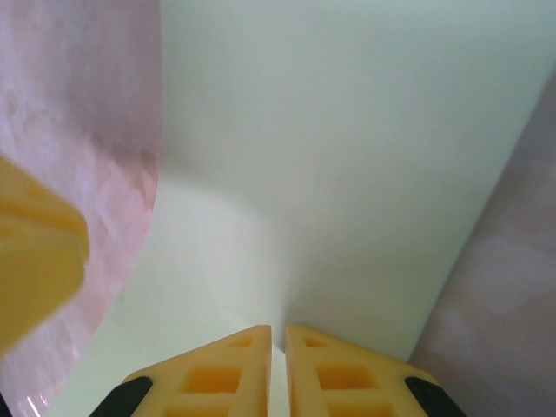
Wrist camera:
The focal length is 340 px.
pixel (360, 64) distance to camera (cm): 7.1
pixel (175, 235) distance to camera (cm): 11.5
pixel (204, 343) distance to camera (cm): 11.4
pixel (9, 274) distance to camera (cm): 6.1
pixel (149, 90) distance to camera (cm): 11.3
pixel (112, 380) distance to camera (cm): 15.9
